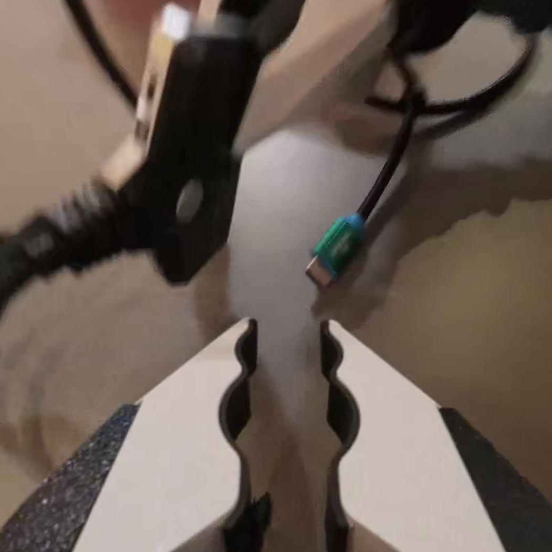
The photo places pixel (335, 497) at a depth of 6.7 cm.
The photo places pixel (104, 175) at a depth of 14.0 cm.
The photo places pixel (173, 368) at a depth of 20.3 cm.
The photo places pixel (337, 399) at a depth of 9.7 cm.
The photo places pixel (301, 503) at a depth of 16.0 cm.
The photo places pixel (394, 56) at a depth of 29.5 cm.
In this image, the depth of pixel (202, 146) is roughly 15.1 cm.
The distance of pixel (301, 503) from pixel (104, 175) is about 14.1 cm.
